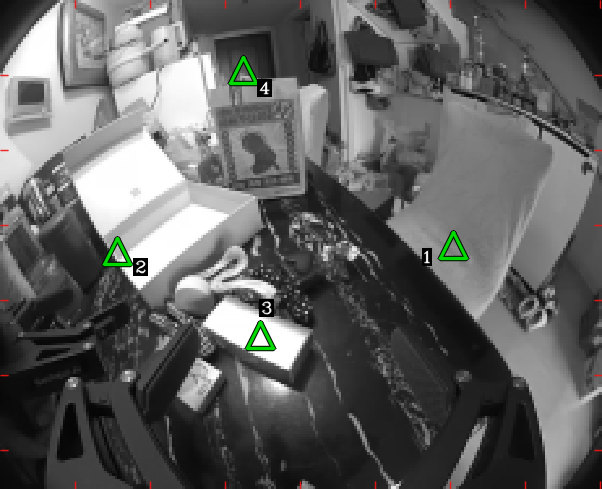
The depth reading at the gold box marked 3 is 0.199 meters.
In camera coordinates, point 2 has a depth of 0.355 meters.
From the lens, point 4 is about 2.750 meters away.
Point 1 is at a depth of 0.635 meters.
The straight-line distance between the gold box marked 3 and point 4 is 4.056 meters.
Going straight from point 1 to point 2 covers 0.910 meters.
